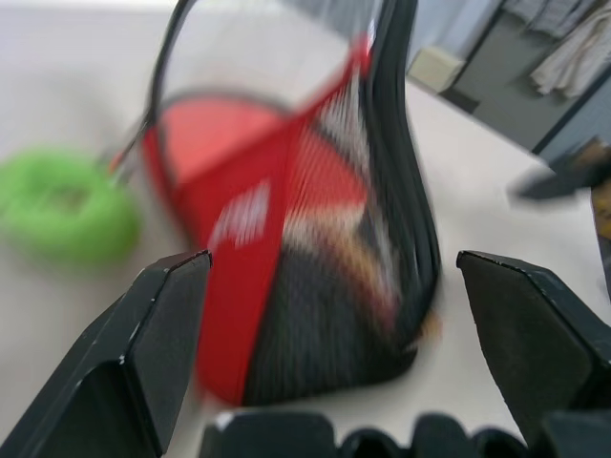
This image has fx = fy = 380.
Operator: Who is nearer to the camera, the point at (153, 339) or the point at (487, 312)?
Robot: the point at (153, 339)
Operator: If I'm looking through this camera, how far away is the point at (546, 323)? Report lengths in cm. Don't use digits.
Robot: seven centimetres
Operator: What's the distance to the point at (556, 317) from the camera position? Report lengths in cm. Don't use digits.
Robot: seven centimetres
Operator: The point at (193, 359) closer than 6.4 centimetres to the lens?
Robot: no
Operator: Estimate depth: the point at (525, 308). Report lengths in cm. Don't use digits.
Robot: seven centimetres
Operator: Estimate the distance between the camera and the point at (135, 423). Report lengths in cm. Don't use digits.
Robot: six centimetres
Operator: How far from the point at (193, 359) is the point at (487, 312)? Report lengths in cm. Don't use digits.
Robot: seven centimetres
